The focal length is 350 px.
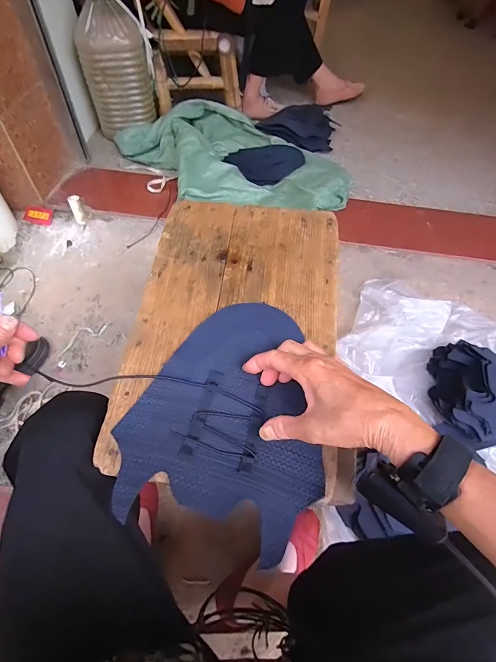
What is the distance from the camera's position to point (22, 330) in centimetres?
36.7

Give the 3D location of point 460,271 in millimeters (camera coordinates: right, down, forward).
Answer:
(595, -166, 969)

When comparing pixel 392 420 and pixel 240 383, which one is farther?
pixel 240 383

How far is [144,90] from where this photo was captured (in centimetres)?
114.2

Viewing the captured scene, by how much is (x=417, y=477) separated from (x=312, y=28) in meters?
1.750

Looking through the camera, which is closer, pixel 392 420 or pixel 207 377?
pixel 392 420

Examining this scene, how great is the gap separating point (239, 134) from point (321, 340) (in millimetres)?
1133

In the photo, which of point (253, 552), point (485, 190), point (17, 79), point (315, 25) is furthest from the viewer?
point (315, 25)

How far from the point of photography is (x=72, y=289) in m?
0.942

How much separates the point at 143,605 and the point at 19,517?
182mm

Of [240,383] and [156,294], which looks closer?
[240,383]

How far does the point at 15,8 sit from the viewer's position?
2.707 feet

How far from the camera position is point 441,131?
4.401 ft

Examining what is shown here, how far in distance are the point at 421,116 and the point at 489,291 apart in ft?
2.962

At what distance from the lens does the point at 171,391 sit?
37.2 centimetres

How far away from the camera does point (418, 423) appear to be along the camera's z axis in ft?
0.857

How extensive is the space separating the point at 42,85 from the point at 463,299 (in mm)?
1293

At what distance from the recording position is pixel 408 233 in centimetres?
103.3

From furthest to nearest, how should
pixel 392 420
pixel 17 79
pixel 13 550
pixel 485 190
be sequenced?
pixel 485 190, pixel 17 79, pixel 13 550, pixel 392 420

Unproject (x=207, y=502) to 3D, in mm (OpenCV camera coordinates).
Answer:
(-37, 159, 320)

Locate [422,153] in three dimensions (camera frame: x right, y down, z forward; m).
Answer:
(0.629, -0.639, 1.246)

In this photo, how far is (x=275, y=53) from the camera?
123.4 cm

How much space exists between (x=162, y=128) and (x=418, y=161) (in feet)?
2.932
